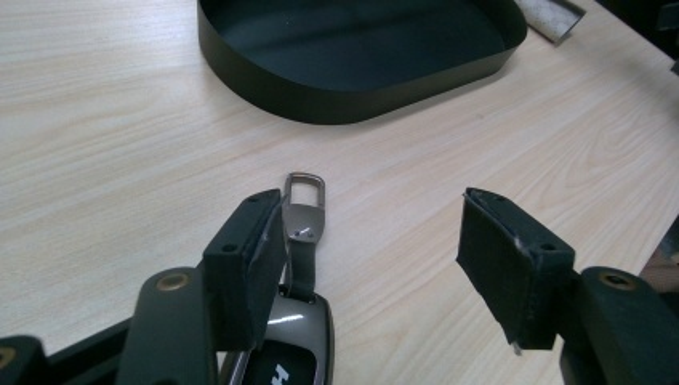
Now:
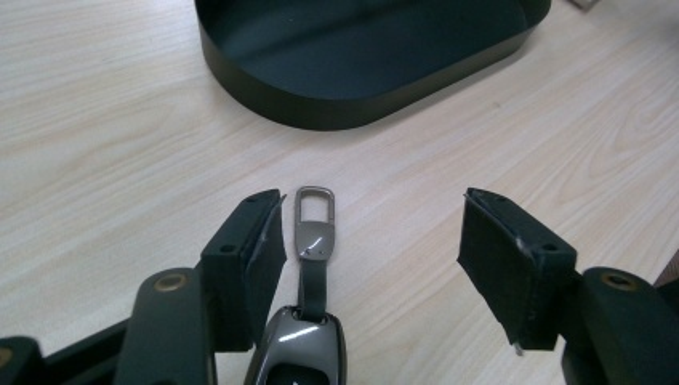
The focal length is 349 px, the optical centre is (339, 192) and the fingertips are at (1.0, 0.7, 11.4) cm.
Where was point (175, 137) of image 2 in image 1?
[164, 117]
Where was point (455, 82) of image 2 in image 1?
[441, 93]
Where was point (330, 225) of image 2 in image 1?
[319, 210]
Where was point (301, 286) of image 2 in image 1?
[290, 266]
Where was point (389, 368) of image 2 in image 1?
[377, 357]
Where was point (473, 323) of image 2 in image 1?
[461, 316]
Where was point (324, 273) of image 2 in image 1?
[313, 256]
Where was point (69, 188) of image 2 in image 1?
[47, 156]
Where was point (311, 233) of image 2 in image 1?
[300, 215]
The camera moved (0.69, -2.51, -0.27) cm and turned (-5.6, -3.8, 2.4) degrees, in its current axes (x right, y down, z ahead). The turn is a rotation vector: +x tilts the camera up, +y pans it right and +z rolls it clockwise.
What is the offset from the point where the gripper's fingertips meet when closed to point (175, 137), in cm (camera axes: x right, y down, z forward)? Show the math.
In image 1: (164, 117)
Lens distortion: small
Without the rotation = (164, 117) rotated by (5.6, 3.8, -2.4) degrees = (185, 90)
Shift in y = 90 − 137 = -47 px
Pixels from centre = 90 − 192 = -102 px
Depth = (focal length × move down − pixels from centre × move ahead) ÷ shift = (349 × (-2.51) − (-102) × (-0.27)) ÷ (-47) = (-875.99 − 27.54) ÷ (-47) = -903.53 ÷ (-47) = 19.2 cm
Right of the camera = (x − centre x) × depth ÷ focal length = (175 − 339) × 19.2 ÷ 349 = -9.0 cm
Down from the camera = (y − centre y) × depth ÷ focal length = (137 − 192) × 19.2 ÷ 349 = -3.0 cm
Offset = (right, down, depth) − fingertips = (-9.0, -3.0, 19.2) − (1.0, 0.7, 11.4) = (-10.0, -3.7, 7.8) cm
Is that point where the fingertips would close? no
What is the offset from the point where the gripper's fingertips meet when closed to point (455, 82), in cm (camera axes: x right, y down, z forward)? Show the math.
In image 1: (441, 93)
Lens distortion: small
Without the rotation = (441, 93) rotated by (5.6, 3.8, -2.4) degrees = (465, 47)
Shift in y = 47 − 82 = -35 px
Pixels from centre = 47 − 192 = -145 px
Depth = (focal length × move down − pixels from centre × move ahead) ÷ shift = (349 × (-2.51) − (-145) × (-0.27)) ÷ (-35) = (-875.99 − 39.15) ÷ (-35) = -915.14 ÷ (-35) = 26.1 cm
Right of the camera = (x − centre x) × depth ÷ focal length = (455 − 339) × 26.1 ÷ 349 = 8.7 cm
Down from the camera = (y − centre y) × depth ÷ focal length = (82 − 192) × 26.1 ÷ 349 = -8.2 cm
Offset = (right, down, depth) − fingertips = (8.7, -8.2, 26.1) − (1.0, 0.7, 11.4) = (7.7, -8.9, 14.7) cm
Is that point where the fingertips would close? no
